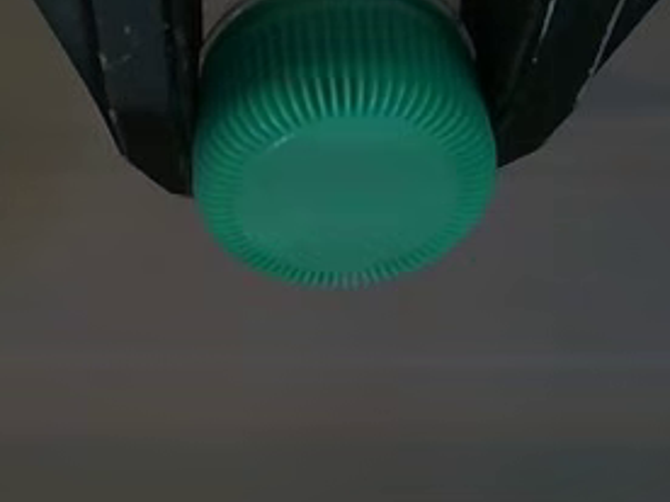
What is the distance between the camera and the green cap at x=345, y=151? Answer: The green cap at x=345, y=151 sits about 8.5 cm away.
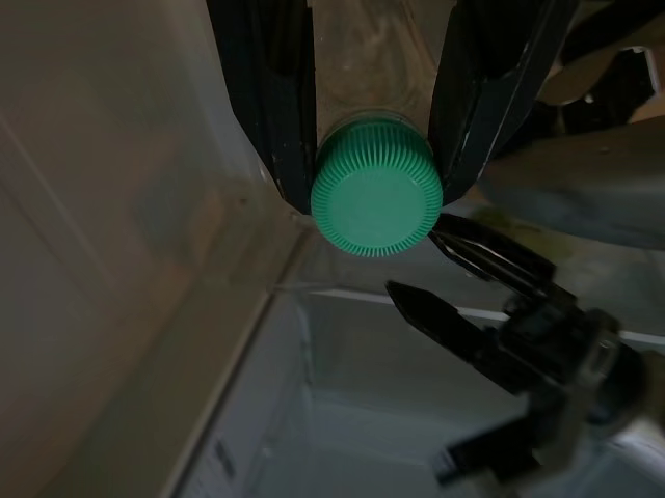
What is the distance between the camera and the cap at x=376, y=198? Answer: The cap at x=376, y=198 sits about 9.0 cm away.
